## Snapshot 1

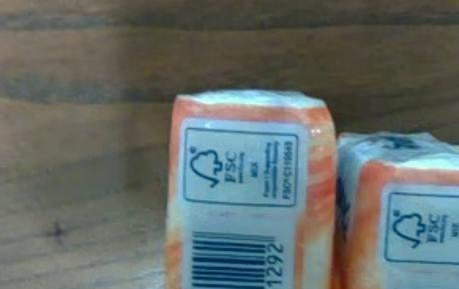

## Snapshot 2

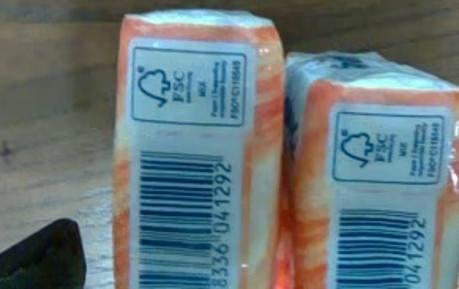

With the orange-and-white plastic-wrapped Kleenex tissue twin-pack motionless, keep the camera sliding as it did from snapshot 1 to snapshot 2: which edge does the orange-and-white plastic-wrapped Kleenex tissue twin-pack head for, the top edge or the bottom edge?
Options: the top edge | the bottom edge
the top edge
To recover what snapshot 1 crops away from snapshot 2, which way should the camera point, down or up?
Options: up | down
down
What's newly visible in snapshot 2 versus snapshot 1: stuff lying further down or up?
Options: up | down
down
